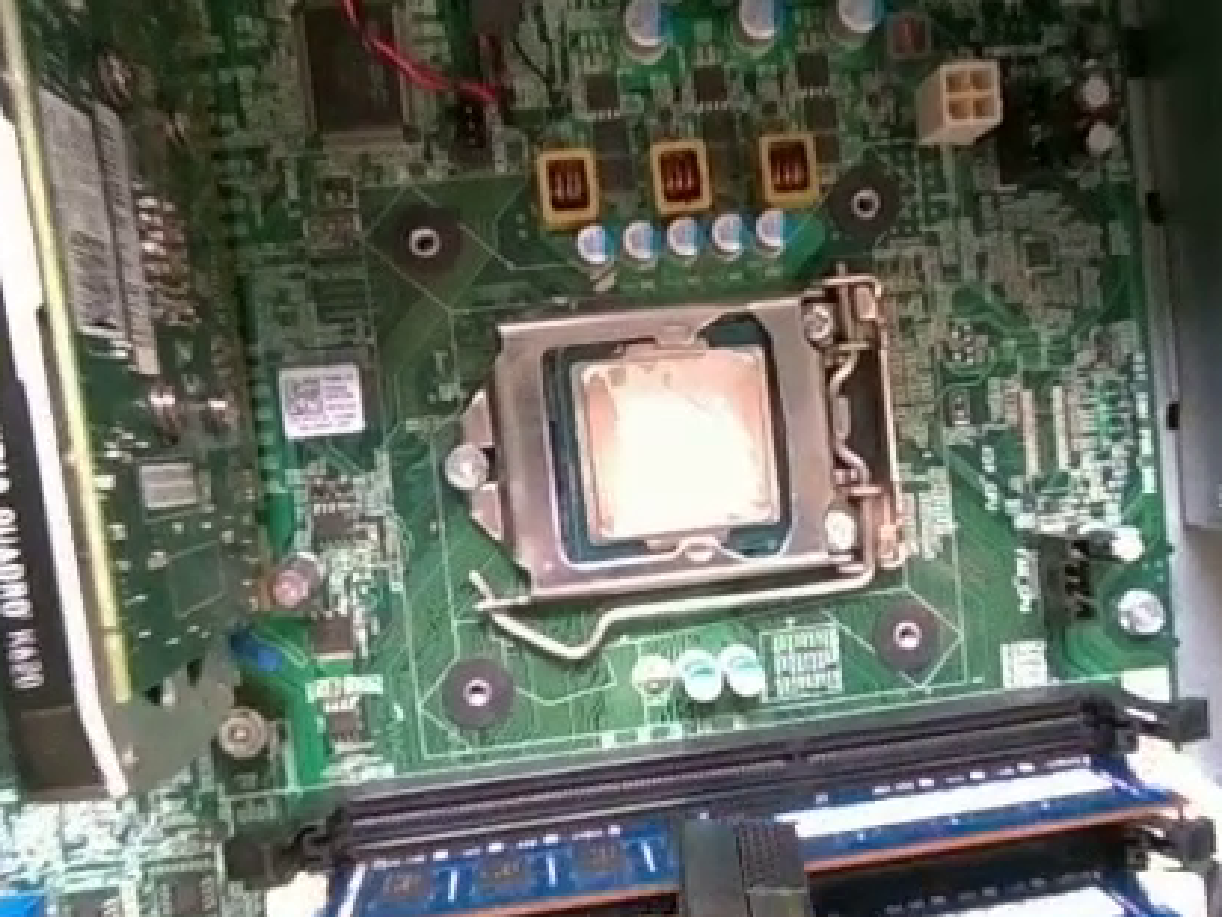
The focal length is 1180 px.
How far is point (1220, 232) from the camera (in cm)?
20.0
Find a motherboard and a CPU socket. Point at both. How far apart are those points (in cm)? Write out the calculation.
Motherboard: at (443, 286), depth ≈ 19.3 cm
CPU socket: at (668, 446), depth ≈ 19.4 cm
Offset across the image ≈ 4.6 cm
Depth offset = 19.4 − 19.3 = 0.1 cm
Distance = √(offset across the image² + depth offset²) = √(4.6² + 0.1²) = 4.6 cm
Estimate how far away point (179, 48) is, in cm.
17.5
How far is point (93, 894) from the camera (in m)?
0.191
